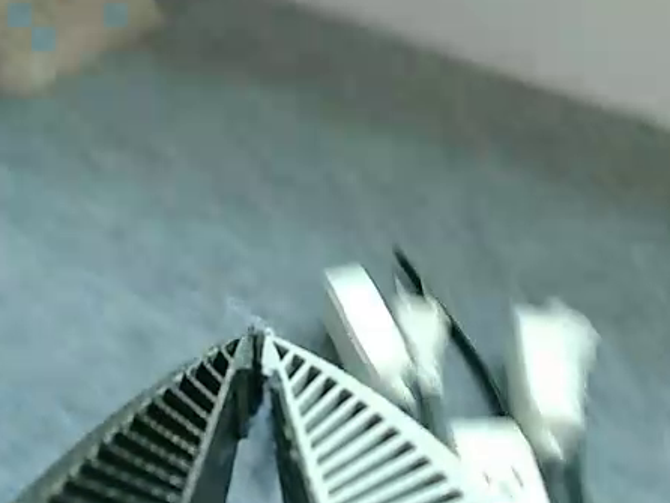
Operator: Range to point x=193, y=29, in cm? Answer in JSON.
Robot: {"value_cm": 43.8}
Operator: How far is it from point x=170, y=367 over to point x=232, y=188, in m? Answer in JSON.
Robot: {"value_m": 0.109}
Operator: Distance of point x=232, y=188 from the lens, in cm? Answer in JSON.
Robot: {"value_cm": 35.1}
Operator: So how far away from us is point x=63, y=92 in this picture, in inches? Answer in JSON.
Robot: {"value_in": 15.2}
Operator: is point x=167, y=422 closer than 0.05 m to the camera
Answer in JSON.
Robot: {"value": false}
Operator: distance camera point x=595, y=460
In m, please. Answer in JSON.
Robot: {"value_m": 0.274}
